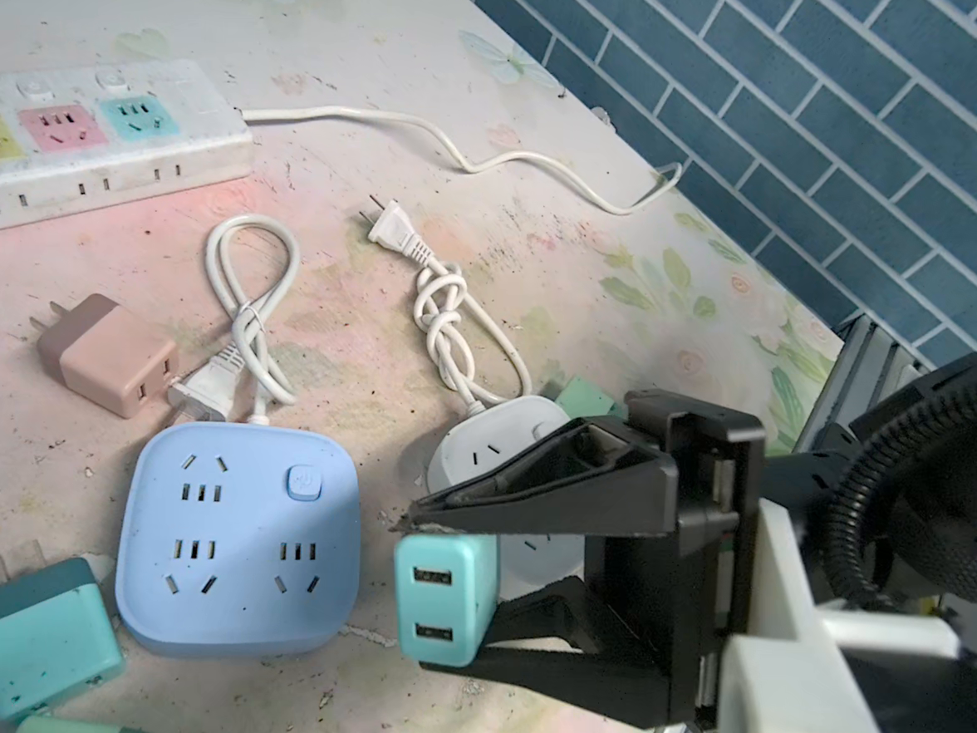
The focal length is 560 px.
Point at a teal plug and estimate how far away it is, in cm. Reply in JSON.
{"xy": [446, 568], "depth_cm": 17.5}
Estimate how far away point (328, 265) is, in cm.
37.0
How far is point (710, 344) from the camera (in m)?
0.494
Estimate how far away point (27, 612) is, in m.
0.206
